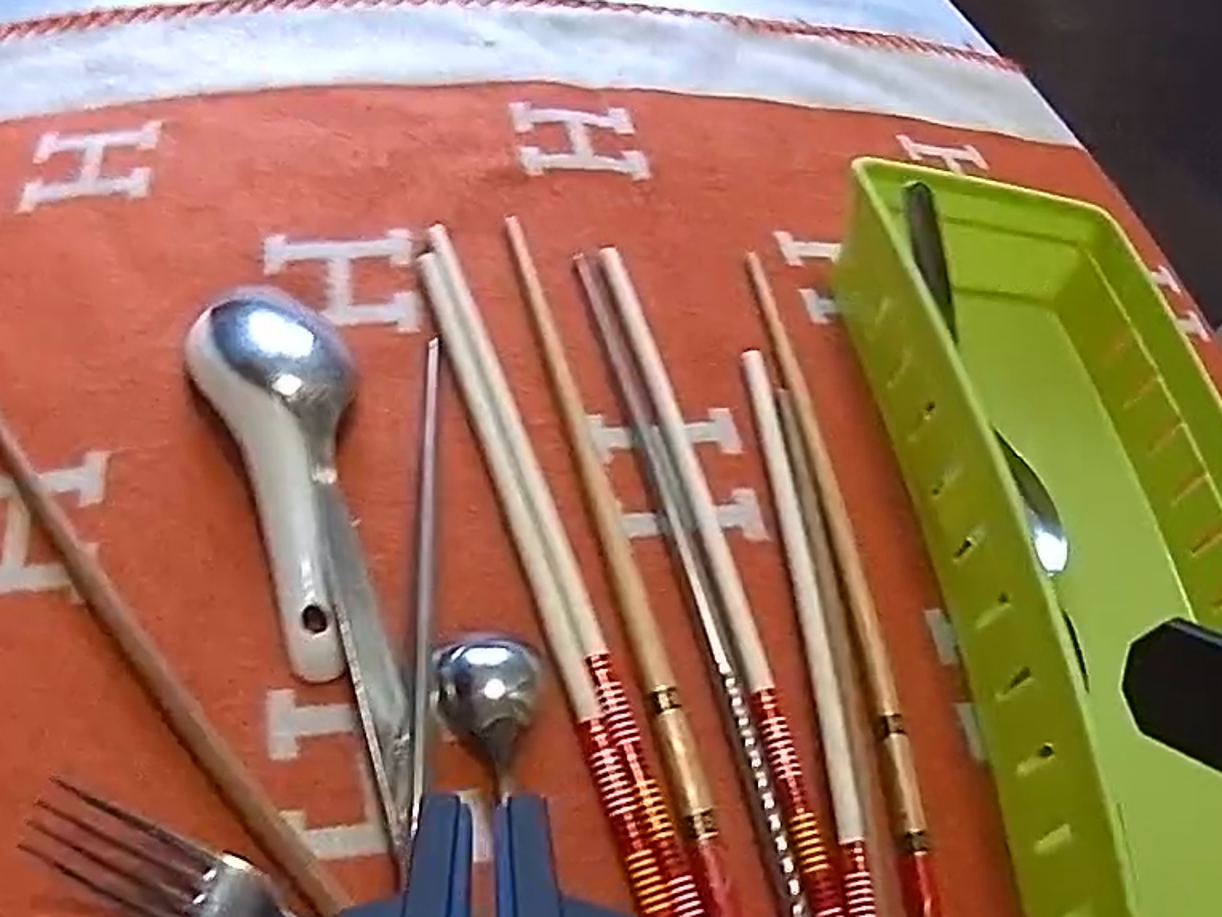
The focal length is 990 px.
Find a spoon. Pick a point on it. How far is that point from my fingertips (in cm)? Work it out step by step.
Where the fingertips would meet: pixel (484, 811), depth: about 13.1 cm
Spoon: pixel (490, 679), depth: about 22.5 cm
Forward = object depth - fingertip depth = 22.5 - 13.1 = 9.4 cm
Right of the fingertips: about 0.1 cm
Down from the fingertips: about -0.6 cm
Distance = sqrt(forward^2 + right^2 + down^2) = sqrt(9.4^2 + 0.1^2 + (-0.6)^2) = 9.4 cm
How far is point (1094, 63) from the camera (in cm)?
70.7
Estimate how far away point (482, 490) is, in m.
0.255
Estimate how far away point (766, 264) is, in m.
0.317
